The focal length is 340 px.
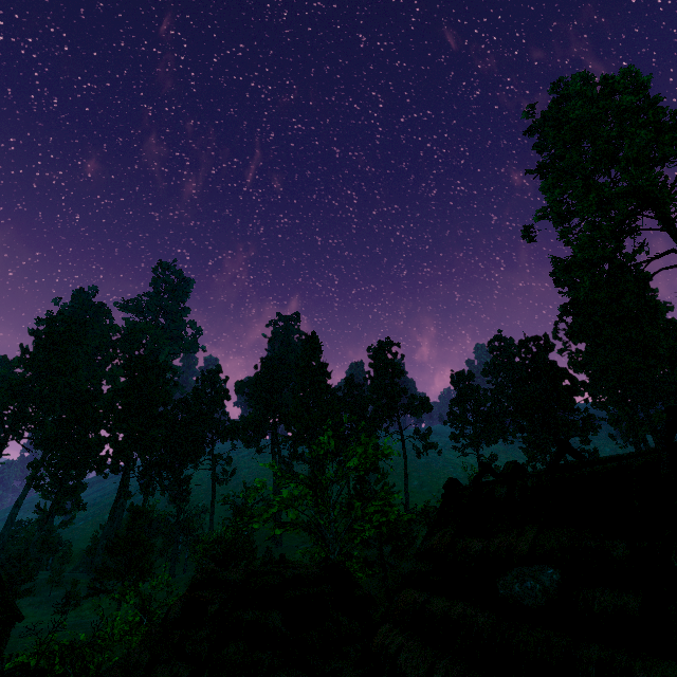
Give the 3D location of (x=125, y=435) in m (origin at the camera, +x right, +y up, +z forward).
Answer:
(-29.52, -13.40, 46.88)

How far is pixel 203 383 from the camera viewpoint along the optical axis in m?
58.8

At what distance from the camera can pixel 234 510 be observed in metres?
36.0

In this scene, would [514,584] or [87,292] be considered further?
[87,292]

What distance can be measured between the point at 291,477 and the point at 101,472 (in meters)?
39.5

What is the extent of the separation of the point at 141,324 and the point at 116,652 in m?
50.8

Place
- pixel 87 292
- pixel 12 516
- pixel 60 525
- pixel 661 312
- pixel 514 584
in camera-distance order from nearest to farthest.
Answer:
pixel 514 584 → pixel 661 312 → pixel 12 516 → pixel 60 525 → pixel 87 292

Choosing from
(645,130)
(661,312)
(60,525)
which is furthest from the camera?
(60,525)

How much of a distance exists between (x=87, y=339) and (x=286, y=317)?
37.0 meters

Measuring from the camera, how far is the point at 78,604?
3109 centimetres

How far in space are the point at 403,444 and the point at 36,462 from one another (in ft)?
158

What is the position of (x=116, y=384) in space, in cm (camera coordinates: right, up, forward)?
(-3842, -798, 5869)

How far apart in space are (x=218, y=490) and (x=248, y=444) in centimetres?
3397

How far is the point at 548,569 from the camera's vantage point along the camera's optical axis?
3982 mm

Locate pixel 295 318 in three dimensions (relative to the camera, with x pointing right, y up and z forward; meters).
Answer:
(-9.20, 4.20, 72.69)

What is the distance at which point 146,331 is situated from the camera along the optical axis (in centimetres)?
6103

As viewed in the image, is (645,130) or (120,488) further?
(120,488)

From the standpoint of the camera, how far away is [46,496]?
6028cm

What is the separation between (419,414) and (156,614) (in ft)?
135

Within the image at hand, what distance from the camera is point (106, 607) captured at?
36.2 meters

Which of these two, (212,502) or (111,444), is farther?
(212,502)

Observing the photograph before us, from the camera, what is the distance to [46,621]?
3306 centimetres

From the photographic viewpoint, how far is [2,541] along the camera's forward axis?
52.4 m
